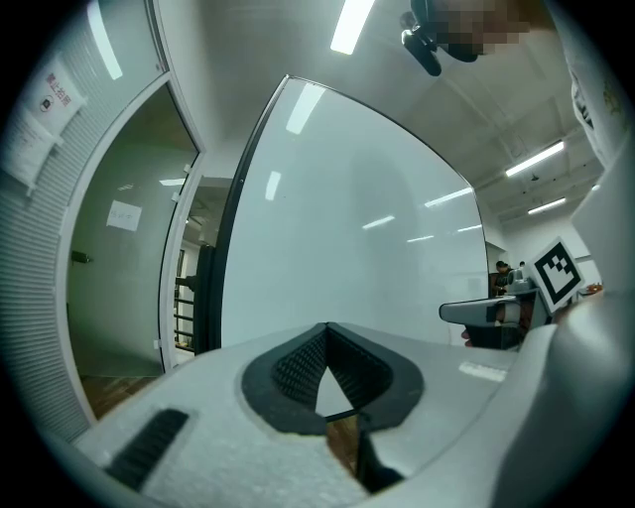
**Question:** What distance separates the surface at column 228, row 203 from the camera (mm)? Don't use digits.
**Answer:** two hundred ten millimetres

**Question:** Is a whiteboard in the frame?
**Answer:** yep

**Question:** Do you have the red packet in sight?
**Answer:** nope

